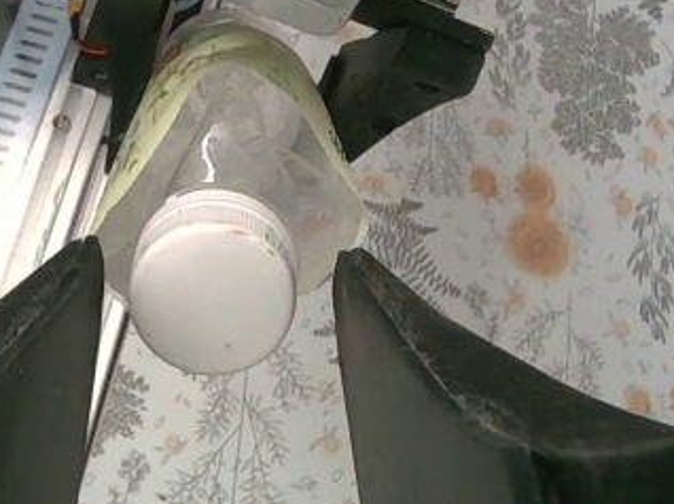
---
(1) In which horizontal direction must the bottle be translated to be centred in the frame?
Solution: right
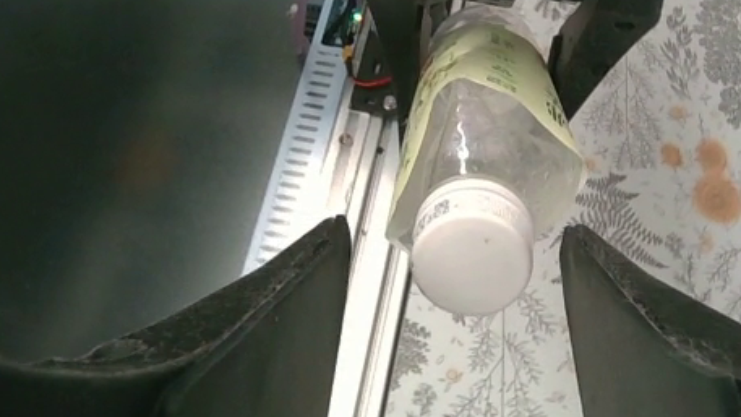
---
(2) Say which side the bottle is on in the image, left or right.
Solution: right
